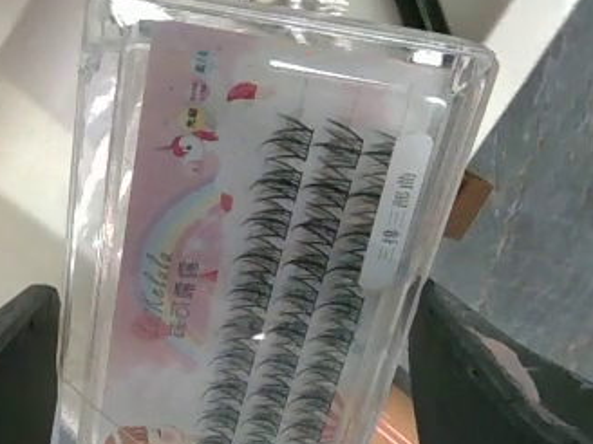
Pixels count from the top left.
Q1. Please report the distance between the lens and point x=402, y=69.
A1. Approximately 12.8 centimeters.

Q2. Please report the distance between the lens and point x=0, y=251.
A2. Approximately 28.3 centimeters.

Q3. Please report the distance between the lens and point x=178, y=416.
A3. Approximately 15.8 centimeters.

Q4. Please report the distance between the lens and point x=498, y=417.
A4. Approximately 9.5 centimeters.

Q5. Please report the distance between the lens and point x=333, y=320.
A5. Approximately 14.9 centimeters.

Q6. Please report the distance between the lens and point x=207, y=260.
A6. Approximately 14.3 centimeters.

